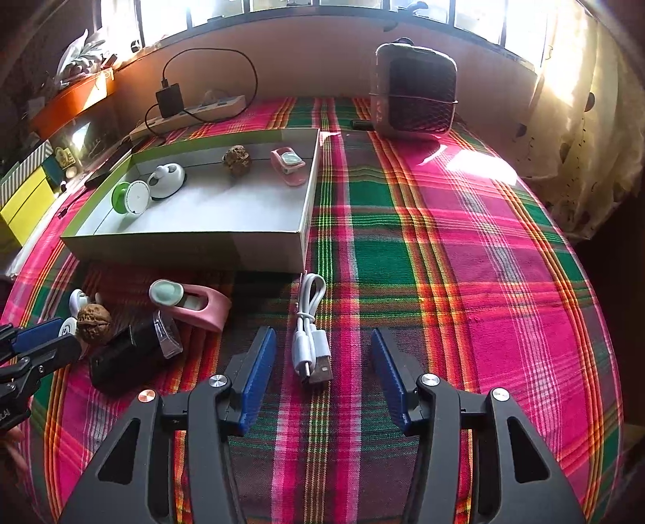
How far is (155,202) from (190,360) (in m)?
0.176

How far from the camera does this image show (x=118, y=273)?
0.153 meters

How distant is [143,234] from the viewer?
5.01 inches

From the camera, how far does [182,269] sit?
0.504ft

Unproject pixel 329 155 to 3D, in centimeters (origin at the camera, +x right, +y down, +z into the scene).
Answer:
(0.9, -12.2, 24.4)

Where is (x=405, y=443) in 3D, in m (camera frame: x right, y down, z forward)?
(0.040, 0.081, 0.091)

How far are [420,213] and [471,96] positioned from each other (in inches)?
18.68

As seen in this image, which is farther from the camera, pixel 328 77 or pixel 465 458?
pixel 328 77

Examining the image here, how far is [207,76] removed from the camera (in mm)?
377

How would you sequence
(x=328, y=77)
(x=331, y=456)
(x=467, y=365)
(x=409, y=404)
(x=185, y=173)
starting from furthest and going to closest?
1. (x=328, y=77)
2. (x=185, y=173)
3. (x=467, y=365)
4. (x=331, y=456)
5. (x=409, y=404)

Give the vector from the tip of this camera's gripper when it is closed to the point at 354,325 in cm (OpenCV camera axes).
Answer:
(1.7, -0.7, 0.1)

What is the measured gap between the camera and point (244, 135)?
0.213 m

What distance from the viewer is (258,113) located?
364 millimetres

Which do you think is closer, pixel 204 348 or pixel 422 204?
pixel 204 348

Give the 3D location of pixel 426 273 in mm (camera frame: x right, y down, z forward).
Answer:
(68, 2, 150)

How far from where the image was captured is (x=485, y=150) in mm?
294

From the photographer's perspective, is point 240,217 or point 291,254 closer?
point 291,254

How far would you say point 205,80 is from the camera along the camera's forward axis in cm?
38.4

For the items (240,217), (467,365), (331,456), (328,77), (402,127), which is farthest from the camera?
(328,77)

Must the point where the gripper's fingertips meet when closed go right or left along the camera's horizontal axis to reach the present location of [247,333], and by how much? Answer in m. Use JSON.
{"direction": "left", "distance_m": 0.041}

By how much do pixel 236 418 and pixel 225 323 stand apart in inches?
2.92

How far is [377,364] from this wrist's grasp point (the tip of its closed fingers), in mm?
35

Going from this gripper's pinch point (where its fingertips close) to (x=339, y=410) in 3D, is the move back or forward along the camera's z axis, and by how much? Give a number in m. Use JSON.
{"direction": "back", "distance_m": 0.026}

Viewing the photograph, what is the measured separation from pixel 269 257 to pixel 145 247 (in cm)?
9.0

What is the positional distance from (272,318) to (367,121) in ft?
1.008

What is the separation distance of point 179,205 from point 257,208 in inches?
3.21

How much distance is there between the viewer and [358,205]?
7.54 inches
